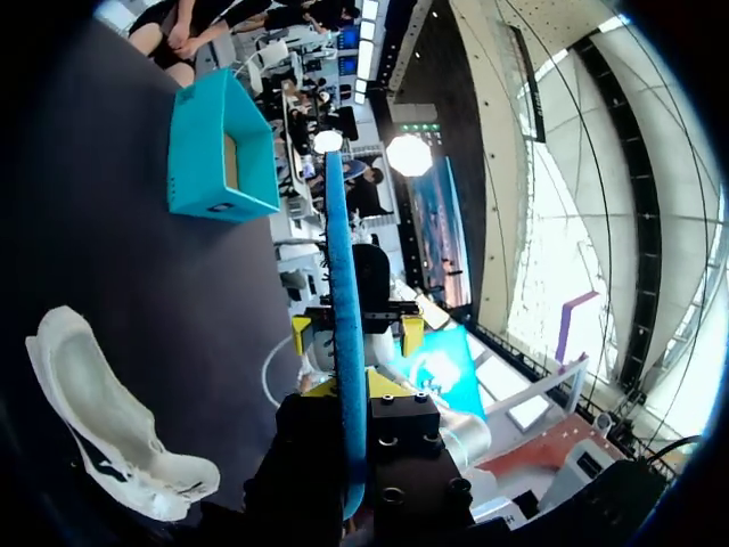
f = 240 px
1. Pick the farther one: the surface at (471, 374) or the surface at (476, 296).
The more distant is the surface at (476, 296).
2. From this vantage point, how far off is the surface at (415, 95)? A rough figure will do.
Roughly 5.8 meters.
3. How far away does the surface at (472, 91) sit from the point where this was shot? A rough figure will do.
Around 4.2 meters.
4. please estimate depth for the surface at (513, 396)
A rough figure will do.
It's about 1.7 meters away.
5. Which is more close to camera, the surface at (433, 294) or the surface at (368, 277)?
That would be the surface at (368, 277).
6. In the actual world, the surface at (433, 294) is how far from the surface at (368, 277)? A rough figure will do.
I'd say 7.0 meters.
